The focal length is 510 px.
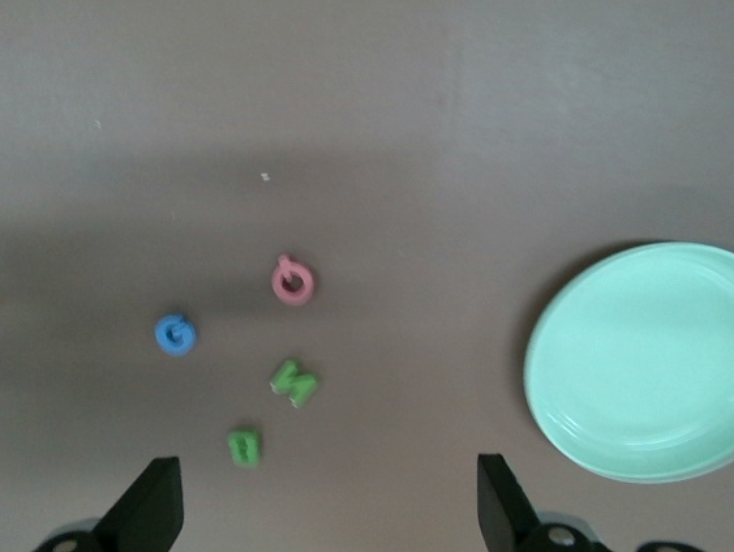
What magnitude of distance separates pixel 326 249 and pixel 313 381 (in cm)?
11.4

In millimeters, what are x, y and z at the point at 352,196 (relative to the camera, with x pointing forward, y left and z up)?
(387, 11, 61)

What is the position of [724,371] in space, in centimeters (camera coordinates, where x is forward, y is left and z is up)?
(40.2, -28.6, -7.6)

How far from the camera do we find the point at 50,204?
404 millimetres

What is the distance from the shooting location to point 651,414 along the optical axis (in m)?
0.417

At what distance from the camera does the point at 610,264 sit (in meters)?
0.362

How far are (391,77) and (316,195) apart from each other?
0.102 meters

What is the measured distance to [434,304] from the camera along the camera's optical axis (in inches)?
16.00

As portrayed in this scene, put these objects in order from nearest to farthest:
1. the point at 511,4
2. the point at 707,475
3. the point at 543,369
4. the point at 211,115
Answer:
the point at 511,4, the point at 211,115, the point at 543,369, the point at 707,475

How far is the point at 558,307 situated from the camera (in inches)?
14.93

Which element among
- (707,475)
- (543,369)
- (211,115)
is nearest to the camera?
(211,115)

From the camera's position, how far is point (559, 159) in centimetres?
37.0

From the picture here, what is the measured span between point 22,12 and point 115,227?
0.166 metres

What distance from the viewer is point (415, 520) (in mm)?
464

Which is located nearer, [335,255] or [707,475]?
[335,255]

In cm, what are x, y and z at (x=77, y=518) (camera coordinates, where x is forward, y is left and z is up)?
(49.0, 28.7, -24.0)

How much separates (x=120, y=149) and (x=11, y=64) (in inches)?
3.91

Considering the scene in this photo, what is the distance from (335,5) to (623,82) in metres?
0.209

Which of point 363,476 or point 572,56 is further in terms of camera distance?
point 363,476

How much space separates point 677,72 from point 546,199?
12.0 centimetres

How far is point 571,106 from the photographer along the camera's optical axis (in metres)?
0.360

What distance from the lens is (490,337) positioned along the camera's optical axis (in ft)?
1.348

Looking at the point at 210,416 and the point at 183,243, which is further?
the point at 210,416
